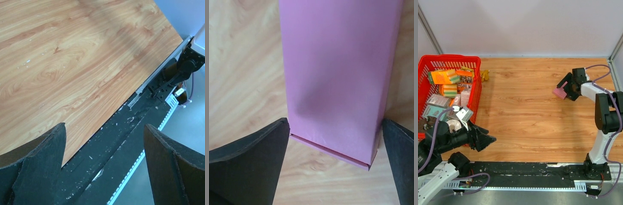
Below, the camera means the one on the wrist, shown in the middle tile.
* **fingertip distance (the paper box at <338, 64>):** 0.049 metres.
